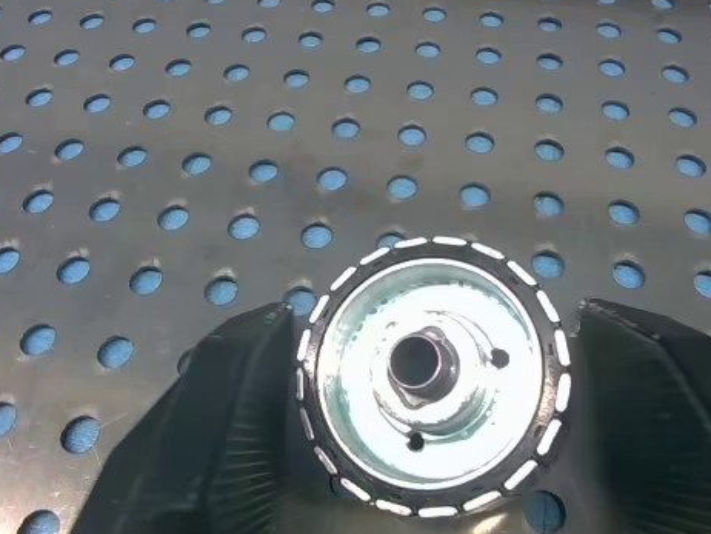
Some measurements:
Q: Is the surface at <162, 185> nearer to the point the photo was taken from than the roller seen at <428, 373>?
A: No
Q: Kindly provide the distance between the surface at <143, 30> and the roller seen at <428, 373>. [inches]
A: I'd say 5.3 in.
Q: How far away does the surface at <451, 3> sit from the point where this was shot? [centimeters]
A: About 16.9 cm from the camera.
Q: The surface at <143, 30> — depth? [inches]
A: The camera is 6.7 in from the surface at <143, 30>.
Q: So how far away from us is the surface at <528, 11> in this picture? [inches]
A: The depth is 6.6 in.
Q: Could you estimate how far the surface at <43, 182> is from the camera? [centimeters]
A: It's roughly 13.9 cm from the lens.
